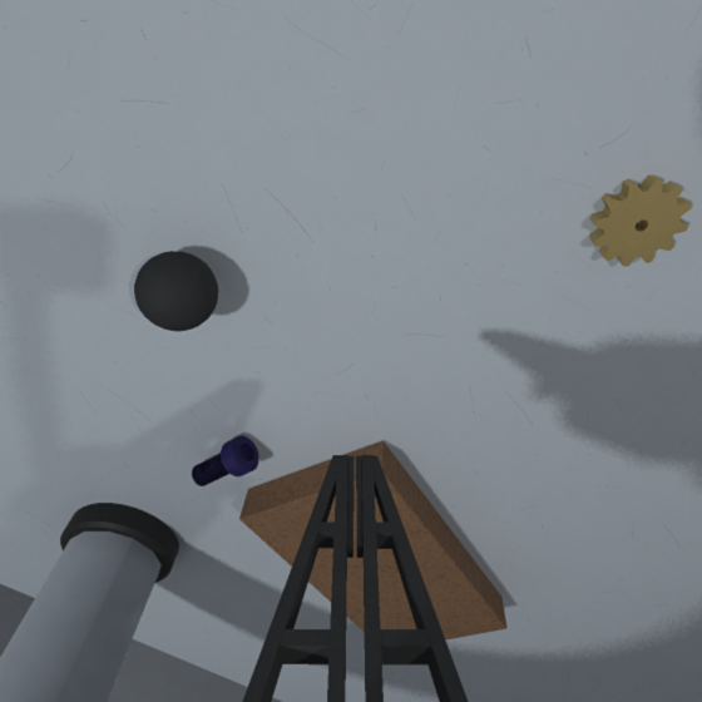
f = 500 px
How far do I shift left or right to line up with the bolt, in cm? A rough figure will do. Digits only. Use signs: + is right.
-8

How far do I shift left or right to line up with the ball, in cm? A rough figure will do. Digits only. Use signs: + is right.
-8

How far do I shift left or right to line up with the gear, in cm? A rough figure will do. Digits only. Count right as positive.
13

